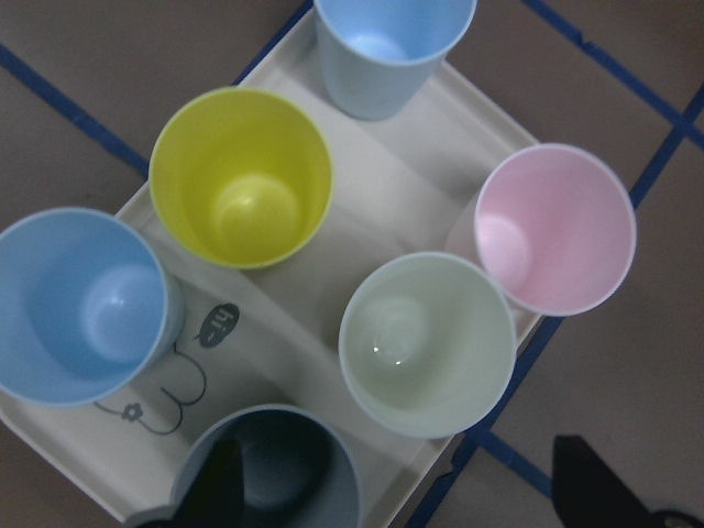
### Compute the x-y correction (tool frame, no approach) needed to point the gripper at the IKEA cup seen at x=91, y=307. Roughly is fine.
left by 0.15 metres and up by 0.02 metres

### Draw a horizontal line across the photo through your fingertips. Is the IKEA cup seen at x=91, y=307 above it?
yes

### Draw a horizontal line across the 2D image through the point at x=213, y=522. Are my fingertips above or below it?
above

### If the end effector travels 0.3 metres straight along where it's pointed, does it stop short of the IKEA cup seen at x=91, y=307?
no

